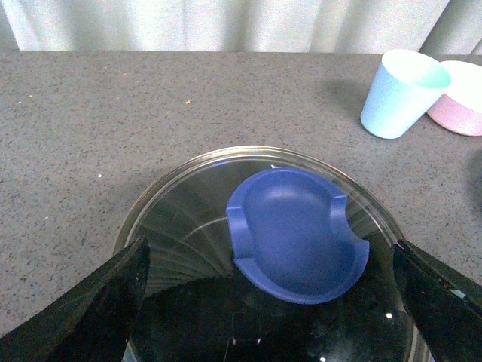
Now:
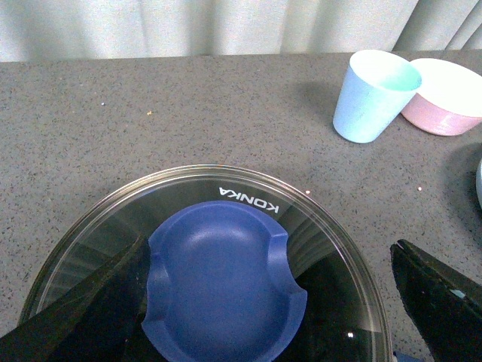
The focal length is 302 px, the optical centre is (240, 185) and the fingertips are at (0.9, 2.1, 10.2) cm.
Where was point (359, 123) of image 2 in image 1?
[387, 119]
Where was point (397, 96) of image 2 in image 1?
[427, 93]
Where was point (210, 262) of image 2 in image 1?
[281, 217]
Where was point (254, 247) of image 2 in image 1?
[317, 206]
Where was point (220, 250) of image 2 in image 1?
[288, 207]
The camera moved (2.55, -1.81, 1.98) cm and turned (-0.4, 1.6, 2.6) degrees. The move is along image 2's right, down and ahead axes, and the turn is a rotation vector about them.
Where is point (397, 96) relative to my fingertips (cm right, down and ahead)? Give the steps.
In image 1: (427, 93)
Lens distortion: small
Without the rotation = (427, 93) rotated by (0.4, -1.6, -2.6) degrees = (412, 84)
Parallax in x = 412 - 397 = 15 px
Pixels from centre = 412 - 240 = 172 px
Depth = (focal length · move right - pixels from centre · move ahead) / parallax = (302 · 2.55 - 172 · 1.98) / 15 = (770.1 - 340.56) / 15 = 429.54 / 15 = 28.6 cm
Right of the camera ≈ 15.0 cm
Down from the camera ≈ -8.6 cm
From the fingertips = (right, down, depth) - fingertips = (15.0, -8.6, 28.6) - (0.9, 2.1, 10.2) = (14.1, -10.7, 18.4) cm
Would the fingertips close on that exact spot? no
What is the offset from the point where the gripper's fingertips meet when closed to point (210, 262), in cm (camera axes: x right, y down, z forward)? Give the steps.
In image 1: (281, 217)
Lens distortion: small
Without the rotation = (281, 217) rotated by (0.4, -1.6, -2.6) degrees = (274, 213)
Parallax in x = 274 - 210 = 64 px
Pixels from centre = 274 - 240 = 34 px
Depth = (focal length · move right - pixels from centre · move ahead) / parallax = (302 · 2.55 - 34 · 1.98) / 64 = (770.1 - 67.32) / 64 = 702.78 / 64 = 11.0 cm
Right of the camera = (x - centre x) · depth / focal length = (210 - 240) · 11.0 / 302 = -1.1 cm
Down from the camera = (y - centre y) · depth / focal length = (262 - 185) · 11.0 / 302 = 2.8 cm
From the fingertips = (right, down, depth) - fingertips = (-1.1, 2.8, 11.0) - (0.9, 2.1, 10.2) = (-2.0, 0.7, 0.8) cm
Would the fingertips close on that exact spot? maybe
